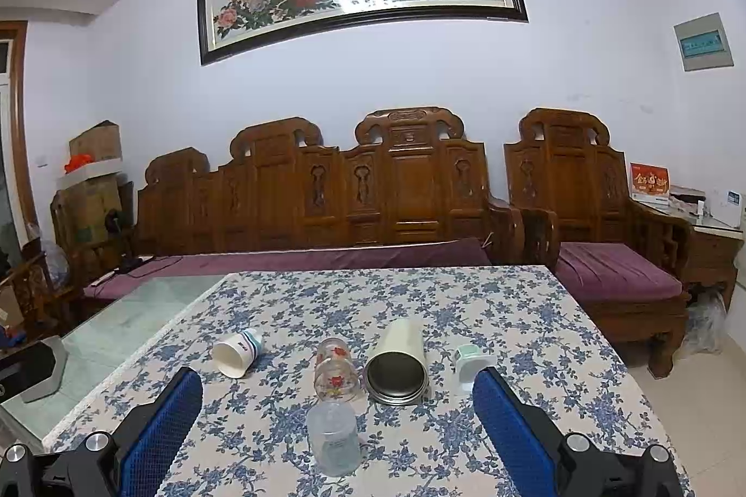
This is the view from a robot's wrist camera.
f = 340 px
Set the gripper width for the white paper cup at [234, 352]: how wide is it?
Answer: Maybe 6.6 centimetres.
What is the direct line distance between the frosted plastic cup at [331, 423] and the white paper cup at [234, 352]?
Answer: Looks like 26.3 centimetres.
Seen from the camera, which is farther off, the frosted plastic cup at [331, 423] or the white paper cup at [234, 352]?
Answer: The white paper cup sits farther back.
